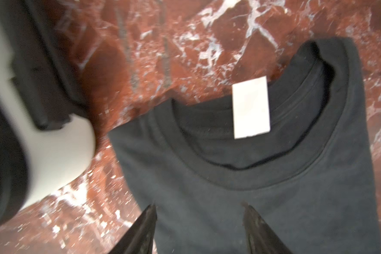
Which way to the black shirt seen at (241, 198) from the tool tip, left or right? right
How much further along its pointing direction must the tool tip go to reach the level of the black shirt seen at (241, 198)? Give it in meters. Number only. 0.044
